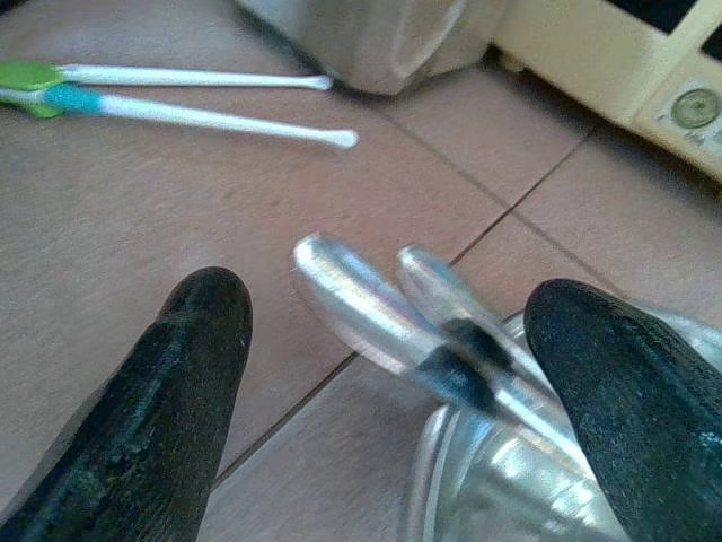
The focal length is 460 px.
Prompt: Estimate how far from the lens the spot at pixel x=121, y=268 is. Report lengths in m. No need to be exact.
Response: Roughly 0.14 m from the viewpoint.

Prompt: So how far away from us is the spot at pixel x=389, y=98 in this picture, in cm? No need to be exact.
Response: Its depth is about 24 cm.

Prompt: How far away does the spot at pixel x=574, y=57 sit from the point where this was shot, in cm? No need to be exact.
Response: Roughly 25 cm.

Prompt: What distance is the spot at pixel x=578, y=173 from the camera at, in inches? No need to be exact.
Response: The depth is 10 in.

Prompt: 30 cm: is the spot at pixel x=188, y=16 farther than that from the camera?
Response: nope

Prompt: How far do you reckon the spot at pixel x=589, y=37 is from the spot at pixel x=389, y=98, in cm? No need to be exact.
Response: Roughly 11 cm.

